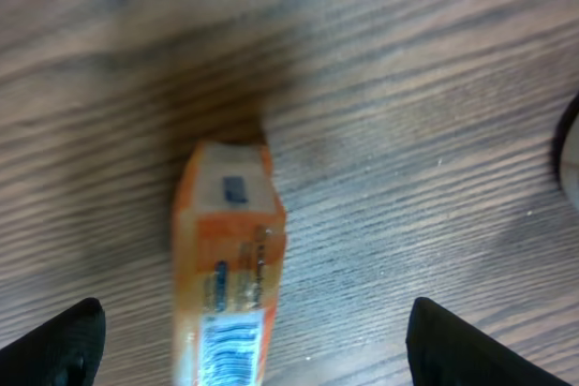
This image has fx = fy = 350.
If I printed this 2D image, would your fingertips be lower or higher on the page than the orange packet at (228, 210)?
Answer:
lower
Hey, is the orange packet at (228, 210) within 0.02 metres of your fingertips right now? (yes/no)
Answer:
no
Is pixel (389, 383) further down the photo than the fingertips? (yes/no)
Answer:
yes
